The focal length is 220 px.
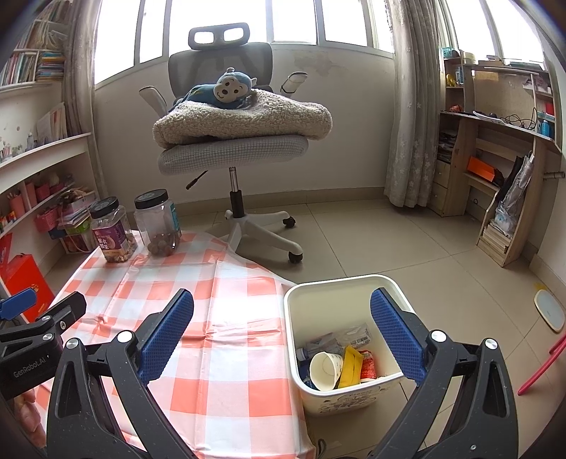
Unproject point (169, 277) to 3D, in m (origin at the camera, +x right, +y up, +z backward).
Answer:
(-0.255, -0.105, -0.437)

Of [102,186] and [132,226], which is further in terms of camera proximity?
[132,226]

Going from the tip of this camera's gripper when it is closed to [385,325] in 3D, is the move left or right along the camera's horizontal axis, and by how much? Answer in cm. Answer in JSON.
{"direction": "right", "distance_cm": 4.4}

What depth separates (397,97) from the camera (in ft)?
3.29

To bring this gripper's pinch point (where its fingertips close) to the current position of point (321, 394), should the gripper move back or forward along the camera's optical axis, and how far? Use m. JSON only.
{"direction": "forward", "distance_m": 0.086}

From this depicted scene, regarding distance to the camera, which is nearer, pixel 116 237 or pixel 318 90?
pixel 116 237

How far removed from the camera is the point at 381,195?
4.842ft

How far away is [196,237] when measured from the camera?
59.8cm

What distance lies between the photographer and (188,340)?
297 mm

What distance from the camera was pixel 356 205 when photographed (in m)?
1.39

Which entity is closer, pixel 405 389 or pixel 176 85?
pixel 405 389

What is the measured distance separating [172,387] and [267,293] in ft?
0.79

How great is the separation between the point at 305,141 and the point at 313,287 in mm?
454

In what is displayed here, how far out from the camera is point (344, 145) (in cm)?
131.3

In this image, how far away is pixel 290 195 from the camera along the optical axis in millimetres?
1427

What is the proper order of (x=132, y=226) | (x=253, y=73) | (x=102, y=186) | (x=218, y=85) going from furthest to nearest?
1. (x=132, y=226)
2. (x=102, y=186)
3. (x=253, y=73)
4. (x=218, y=85)

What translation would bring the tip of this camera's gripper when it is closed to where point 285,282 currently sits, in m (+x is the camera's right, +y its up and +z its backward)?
(0.004, -0.073, -0.326)

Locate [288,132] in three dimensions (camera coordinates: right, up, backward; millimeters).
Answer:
(15, 293, -604)

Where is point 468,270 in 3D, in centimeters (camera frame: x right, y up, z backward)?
(87.2, -18.7, -73.4)

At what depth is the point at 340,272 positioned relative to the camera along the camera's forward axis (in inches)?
32.94

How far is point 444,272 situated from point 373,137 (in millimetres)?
985

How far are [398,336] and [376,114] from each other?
153.3cm

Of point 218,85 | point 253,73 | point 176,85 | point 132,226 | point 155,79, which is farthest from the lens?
point 132,226

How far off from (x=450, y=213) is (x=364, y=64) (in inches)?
46.27

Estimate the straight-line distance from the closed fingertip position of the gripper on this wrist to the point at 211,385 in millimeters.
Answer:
227

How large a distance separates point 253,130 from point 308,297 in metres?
0.46

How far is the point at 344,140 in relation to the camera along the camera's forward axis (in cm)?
129.8
